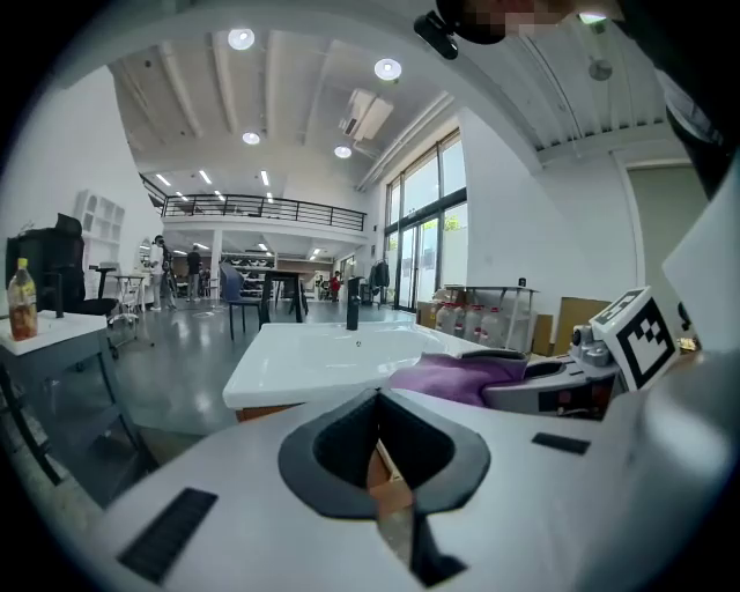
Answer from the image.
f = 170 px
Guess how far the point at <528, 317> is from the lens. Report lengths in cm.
approx. 157.5 cm
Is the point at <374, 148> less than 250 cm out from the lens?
no
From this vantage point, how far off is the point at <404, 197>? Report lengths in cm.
approx. 475.9 cm
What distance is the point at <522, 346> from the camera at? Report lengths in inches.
approx. 67.0 in
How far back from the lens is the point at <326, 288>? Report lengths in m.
approx. 6.658 m
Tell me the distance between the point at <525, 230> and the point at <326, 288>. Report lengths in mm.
approx. 6209 mm
